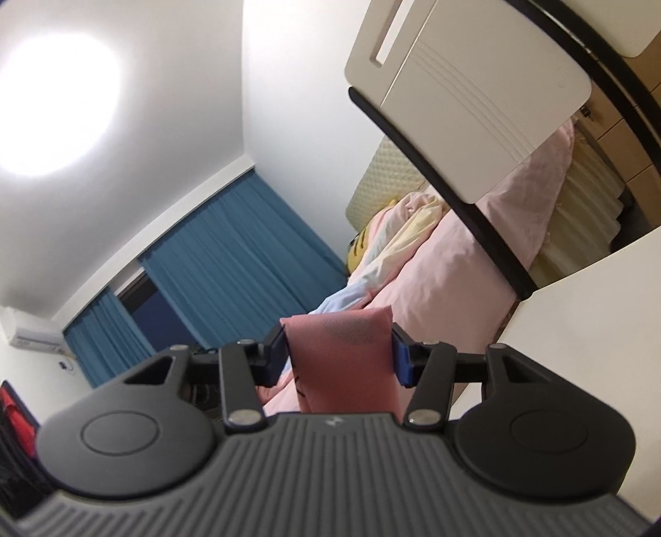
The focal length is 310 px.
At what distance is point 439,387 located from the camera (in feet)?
0.220

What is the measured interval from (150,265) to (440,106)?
3.738 meters

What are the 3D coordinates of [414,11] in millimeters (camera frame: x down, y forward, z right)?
(-360, 330, 115)

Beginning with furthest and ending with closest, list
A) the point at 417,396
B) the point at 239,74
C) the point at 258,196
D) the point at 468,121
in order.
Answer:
the point at 258,196
the point at 239,74
the point at 468,121
the point at 417,396

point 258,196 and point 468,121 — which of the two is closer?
point 468,121

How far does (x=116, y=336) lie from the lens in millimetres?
2776

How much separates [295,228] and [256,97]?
170.8cm

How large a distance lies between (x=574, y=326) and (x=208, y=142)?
3621 millimetres

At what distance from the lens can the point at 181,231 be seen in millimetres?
3488

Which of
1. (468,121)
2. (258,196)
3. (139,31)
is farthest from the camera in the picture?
(258,196)

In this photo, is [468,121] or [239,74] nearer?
[468,121]

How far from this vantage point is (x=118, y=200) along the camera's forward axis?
2575mm

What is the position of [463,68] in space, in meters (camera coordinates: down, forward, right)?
(-0.260, 0.337, 0.174)

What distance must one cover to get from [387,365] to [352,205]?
95.03 inches

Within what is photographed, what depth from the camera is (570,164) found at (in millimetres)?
652

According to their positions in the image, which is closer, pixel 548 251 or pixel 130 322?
pixel 548 251

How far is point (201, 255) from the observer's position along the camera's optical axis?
3472 millimetres

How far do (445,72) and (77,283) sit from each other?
160.93 inches

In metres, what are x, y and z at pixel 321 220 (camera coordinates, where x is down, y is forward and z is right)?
(-0.422, 3.466, -0.170)

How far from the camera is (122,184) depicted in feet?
8.138

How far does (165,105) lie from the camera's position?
7.295ft

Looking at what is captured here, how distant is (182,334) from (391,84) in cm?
339.7

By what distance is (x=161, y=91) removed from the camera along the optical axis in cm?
206.5
